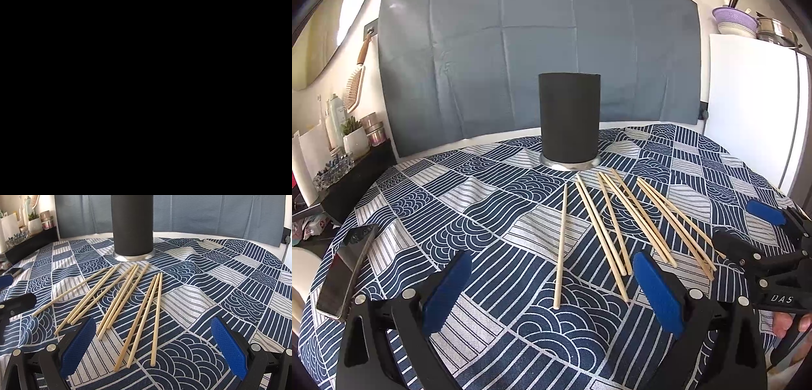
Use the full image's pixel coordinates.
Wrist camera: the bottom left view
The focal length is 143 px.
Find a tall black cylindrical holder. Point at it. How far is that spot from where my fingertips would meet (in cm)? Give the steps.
Where the fingertips would meet: at (153, 316), depth ≈ 12.9 cm
Tall black cylindrical holder: at (132, 227), depth ≈ 31.3 cm
Ahead = object depth − fingertip depth = 31.3 − 12.9 = 18.4 cm
Right of the fingertips ≈ -4.6 cm
Down from the fingertips ≈ -15.1 cm
Total distance = √(ahead² + right² + down²) = √(18.4² + (-4.6)² + (-15.1)²) = 24.2 cm
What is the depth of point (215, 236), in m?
0.550
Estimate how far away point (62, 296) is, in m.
0.217
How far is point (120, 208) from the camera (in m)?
0.293
